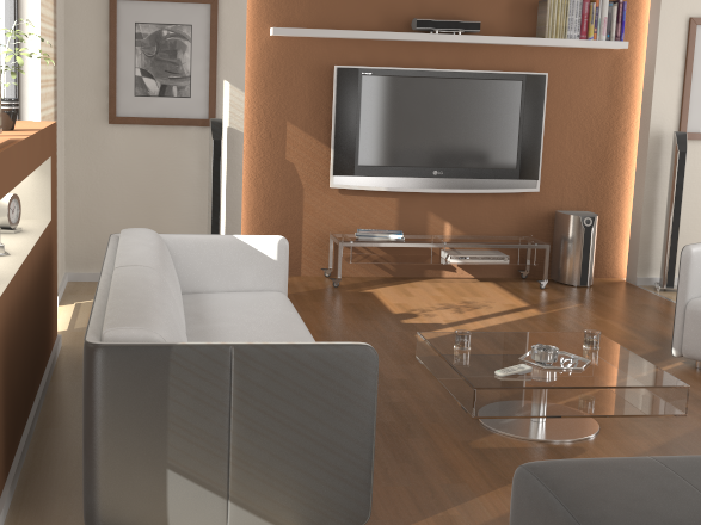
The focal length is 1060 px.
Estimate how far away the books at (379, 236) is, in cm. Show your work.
Opposite edges: (354, 234), (404, 236)
Real size ≈ 35.7 cm
Size in pixels = √((404 − 354)² + (236 − 234)²) = 50 px
Depth = focal length × real size ÷ size in pixels = 1060 × 35.7 ÷ 50 = 756.8 cm
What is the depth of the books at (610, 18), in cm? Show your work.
Opposite edges: (612, 2), (609, 40)
Real size ≈ 28.1 cm
Size in pixels = √((612 − 609)² + (40 − 2)²) = 38 px
Depth = focal length × real size ÷ size in pixels = 1060 × 28.1 ÷ 38 = 783.8 cm
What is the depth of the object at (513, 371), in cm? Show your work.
Opposite edges: (494, 373), (532, 367)
Real size ≈ 15.7 cm
Size in pixels = √((532 − 494)² + (373 − 367)²) = 38 px
Depth = focal length × real size ÷ size in pixels = 1060 × 15.7 ÷ 38 = 437.9 cm
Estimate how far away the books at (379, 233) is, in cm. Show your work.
Opposite edges: (355, 233), (404, 235)
Real size ≈ 35.4 cm
Size in pixels = √((404 − 355)² + (235 − 233)²) = 49 px
Depth = focal length × real size ÷ size in pixels = 1060 × 35.4 ÷ 49 = 765.8 cm
